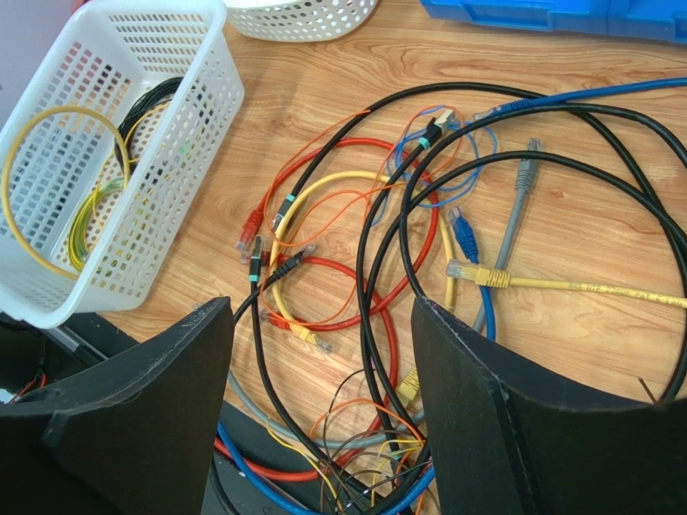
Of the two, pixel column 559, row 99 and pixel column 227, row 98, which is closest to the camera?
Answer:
pixel column 559, row 99
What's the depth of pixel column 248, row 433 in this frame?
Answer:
approx. 38.7 centimeters
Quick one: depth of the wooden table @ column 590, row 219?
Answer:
approx. 33.9 centimeters
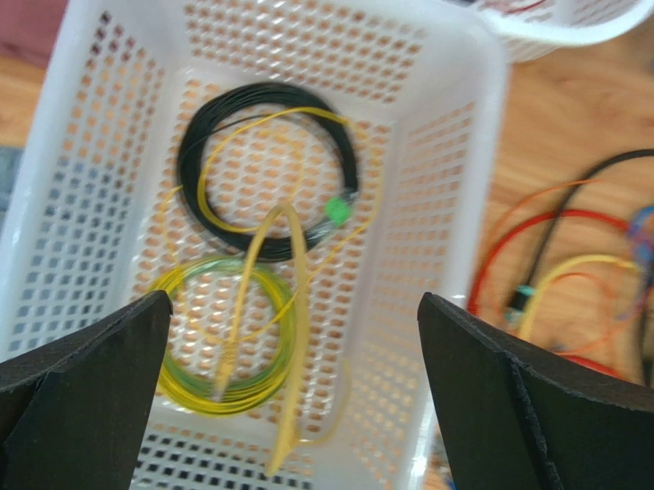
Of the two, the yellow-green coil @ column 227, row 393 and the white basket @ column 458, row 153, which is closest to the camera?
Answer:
the white basket
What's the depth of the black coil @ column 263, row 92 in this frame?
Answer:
approx. 34.8 centimeters
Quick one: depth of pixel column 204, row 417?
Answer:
approx. 33.8 centimeters
